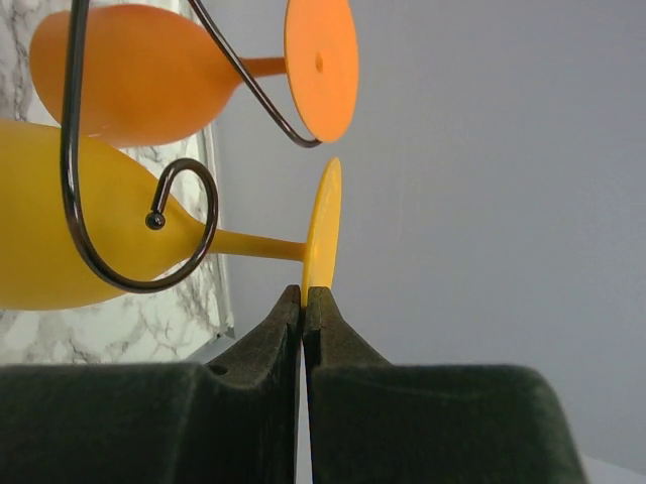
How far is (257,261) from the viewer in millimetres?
662

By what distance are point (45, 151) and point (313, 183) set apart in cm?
43.2

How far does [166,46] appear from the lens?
20.5cm

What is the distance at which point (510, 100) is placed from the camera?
1.381 ft

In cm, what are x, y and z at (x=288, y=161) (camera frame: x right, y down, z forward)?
(-5.3, -11.8, 57.0)

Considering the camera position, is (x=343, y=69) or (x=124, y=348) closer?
(x=343, y=69)

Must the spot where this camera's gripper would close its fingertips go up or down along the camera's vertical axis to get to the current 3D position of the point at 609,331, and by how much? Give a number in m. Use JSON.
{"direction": "down", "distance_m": 0.082}

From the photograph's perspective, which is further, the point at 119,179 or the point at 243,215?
the point at 243,215

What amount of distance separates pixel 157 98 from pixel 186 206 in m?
0.392

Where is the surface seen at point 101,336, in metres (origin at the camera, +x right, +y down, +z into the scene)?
(-0.278, 0.115, 0.489)

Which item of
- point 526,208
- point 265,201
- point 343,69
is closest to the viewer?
point 343,69

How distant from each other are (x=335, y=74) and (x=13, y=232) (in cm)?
15.4

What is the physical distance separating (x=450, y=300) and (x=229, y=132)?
401mm

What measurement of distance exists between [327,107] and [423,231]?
347 mm

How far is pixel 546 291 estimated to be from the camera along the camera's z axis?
46.9cm

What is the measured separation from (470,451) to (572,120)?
46.5cm

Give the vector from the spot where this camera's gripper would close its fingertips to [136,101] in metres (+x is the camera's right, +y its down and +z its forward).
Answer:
(-0.092, -0.093, 0.058)

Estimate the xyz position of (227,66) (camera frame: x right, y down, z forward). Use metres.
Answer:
(-0.052, -0.095, 0.210)

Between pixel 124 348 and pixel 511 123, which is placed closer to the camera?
pixel 511 123

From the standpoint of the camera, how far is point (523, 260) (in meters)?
0.469

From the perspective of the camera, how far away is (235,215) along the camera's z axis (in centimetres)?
64.8

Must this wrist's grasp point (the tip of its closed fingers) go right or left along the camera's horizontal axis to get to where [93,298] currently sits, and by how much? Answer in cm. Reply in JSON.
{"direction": "left", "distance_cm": 8.7}

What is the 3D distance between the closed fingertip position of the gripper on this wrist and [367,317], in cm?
46.6

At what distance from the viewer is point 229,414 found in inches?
1.57

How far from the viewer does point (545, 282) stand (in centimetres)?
46.6

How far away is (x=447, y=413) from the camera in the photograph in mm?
32

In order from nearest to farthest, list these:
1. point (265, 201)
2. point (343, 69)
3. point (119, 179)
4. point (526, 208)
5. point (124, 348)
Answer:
point (119, 179) < point (343, 69) < point (526, 208) < point (124, 348) < point (265, 201)
